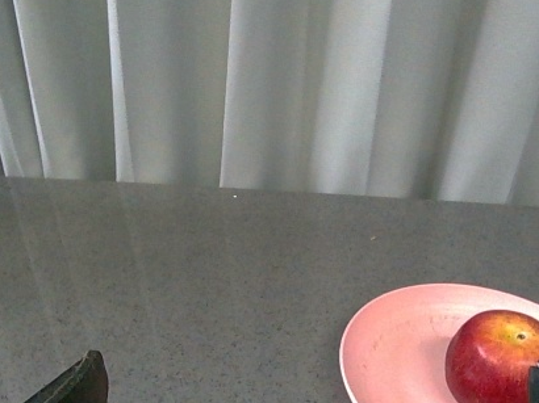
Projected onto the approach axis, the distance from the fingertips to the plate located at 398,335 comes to 29.4 centimeters.
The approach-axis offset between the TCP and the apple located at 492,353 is 20.4 centimeters.
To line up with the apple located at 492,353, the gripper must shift right.
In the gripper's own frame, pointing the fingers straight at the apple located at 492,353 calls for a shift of 14.9 centimeters right and 16.5 centimeters down.
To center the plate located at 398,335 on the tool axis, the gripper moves 11.1 centimeters right and 21.9 centimeters down.
